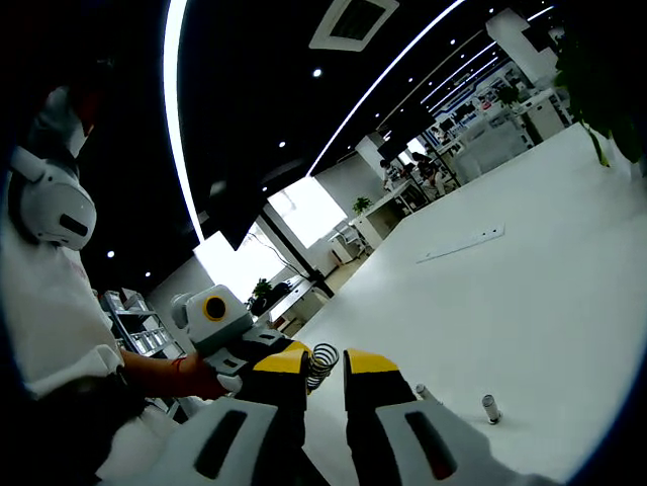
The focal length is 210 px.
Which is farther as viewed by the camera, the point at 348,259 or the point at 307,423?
the point at 348,259

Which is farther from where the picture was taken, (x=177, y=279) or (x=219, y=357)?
(x=177, y=279)

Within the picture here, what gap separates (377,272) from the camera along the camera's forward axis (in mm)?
818

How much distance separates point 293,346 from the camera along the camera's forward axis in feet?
0.576

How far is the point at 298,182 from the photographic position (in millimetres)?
5666

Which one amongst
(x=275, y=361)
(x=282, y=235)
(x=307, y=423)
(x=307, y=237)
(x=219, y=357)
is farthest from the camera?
(x=307, y=237)

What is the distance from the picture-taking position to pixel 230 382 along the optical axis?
0.147m

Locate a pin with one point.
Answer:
(491, 408)

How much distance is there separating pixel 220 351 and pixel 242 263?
467.7 cm

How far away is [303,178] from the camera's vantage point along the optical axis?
564.9cm

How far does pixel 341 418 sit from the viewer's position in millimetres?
278

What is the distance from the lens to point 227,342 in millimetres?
205

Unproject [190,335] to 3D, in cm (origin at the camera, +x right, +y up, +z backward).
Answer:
(-14.6, -9.0, -18.1)

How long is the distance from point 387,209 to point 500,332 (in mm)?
4270

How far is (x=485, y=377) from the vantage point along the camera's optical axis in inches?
6.78

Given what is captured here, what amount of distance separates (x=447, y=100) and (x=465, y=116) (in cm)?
84.6

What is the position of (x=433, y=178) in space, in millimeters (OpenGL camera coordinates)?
(2134, 1457, -3756)

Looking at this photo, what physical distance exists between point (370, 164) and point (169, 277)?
19.437 ft
